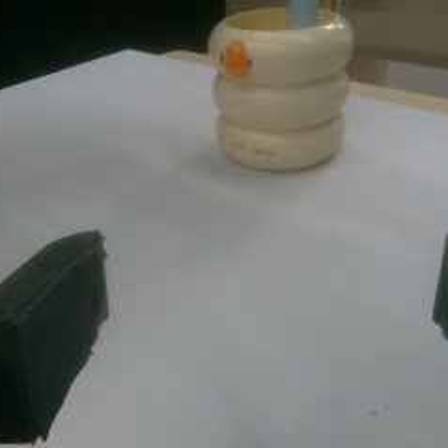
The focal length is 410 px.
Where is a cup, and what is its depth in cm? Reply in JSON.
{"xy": [280, 81], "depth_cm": 26.3}
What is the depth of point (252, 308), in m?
0.208
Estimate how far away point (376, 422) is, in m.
0.158
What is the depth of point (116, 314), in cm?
20.9
